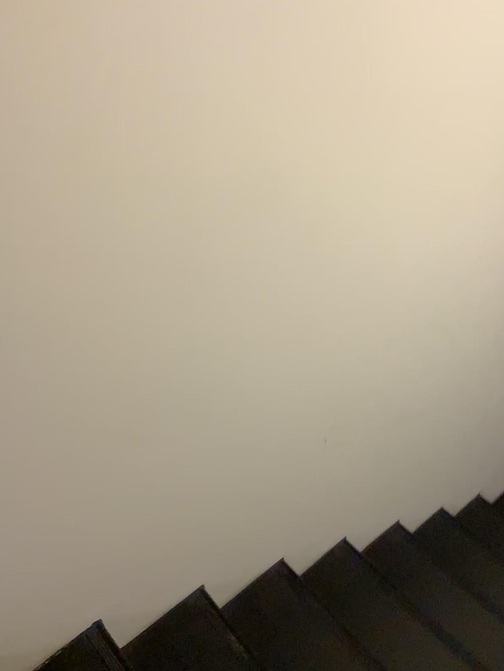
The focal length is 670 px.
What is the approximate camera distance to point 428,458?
2.49 metres

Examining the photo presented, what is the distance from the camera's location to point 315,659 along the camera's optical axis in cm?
186

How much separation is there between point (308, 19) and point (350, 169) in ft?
1.18

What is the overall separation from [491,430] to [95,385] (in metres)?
1.95

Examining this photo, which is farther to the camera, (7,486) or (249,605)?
(249,605)

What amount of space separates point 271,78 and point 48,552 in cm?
109

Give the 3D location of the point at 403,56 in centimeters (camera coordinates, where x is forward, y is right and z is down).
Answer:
(147, 33, -62)

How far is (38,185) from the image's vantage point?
42.8 inches

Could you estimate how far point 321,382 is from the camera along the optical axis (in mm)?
1838

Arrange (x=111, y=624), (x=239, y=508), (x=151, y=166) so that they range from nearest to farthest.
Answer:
1. (x=151, y=166)
2. (x=111, y=624)
3. (x=239, y=508)

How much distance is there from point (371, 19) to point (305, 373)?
859mm

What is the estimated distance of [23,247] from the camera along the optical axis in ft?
3.66

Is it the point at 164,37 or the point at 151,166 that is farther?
the point at 151,166

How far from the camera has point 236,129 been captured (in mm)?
1280

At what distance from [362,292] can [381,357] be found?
0.29 m

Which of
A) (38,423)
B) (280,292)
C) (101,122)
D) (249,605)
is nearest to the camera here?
(101,122)

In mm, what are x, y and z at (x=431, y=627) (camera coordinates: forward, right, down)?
(2031, 549, 895)

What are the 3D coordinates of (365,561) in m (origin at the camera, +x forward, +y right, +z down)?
(2.35, 0.40, 0.80)

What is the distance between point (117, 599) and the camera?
169cm

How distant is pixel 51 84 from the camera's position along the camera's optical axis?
103 centimetres

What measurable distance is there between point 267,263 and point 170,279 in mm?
256

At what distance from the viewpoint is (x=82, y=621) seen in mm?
1645

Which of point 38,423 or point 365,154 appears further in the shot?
point 365,154
